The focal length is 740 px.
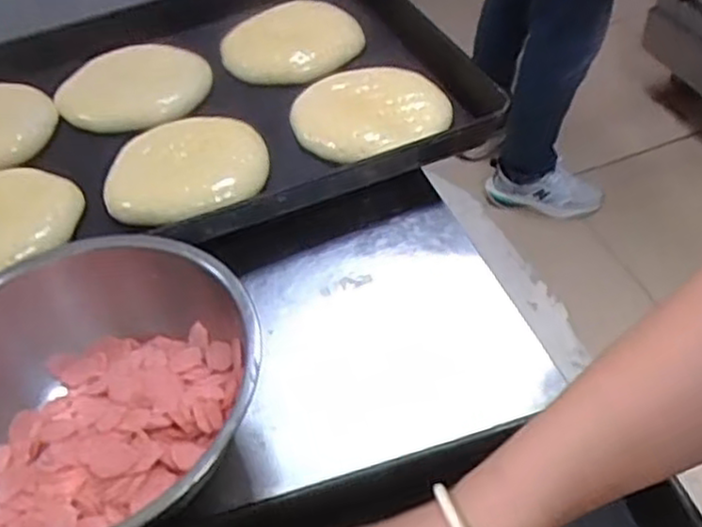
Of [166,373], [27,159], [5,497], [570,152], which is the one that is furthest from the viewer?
[570,152]

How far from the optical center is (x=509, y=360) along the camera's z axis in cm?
63.9

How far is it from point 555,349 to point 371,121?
1.068 meters

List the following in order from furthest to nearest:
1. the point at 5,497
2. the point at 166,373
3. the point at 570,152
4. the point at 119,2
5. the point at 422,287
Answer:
the point at 119,2 → the point at 570,152 → the point at 422,287 → the point at 166,373 → the point at 5,497

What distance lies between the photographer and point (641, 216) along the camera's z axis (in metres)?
2.219

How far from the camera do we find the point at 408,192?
0.688 meters

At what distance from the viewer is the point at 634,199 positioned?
2.188 metres

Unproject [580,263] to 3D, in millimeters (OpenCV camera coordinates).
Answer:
(676, 1, 2196)

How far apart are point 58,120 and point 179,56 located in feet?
0.477

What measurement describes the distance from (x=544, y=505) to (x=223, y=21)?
0.724 m

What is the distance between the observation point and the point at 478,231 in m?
1.993

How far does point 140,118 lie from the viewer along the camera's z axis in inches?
30.49

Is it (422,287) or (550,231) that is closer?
(422,287)

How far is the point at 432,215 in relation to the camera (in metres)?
0.636

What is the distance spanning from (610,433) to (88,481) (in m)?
0.310

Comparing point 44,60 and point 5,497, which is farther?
point 44,60

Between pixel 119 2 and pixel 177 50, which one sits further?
pixel 119 2

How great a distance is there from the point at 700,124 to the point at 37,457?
2.006 meters

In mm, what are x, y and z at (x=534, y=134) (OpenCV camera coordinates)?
(437, -309, 1777)

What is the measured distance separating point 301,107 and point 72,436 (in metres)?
0.408

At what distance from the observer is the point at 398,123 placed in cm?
71.8

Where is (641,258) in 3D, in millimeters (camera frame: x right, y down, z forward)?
(875, -16, 2242)

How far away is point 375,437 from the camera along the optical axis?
2.054ft
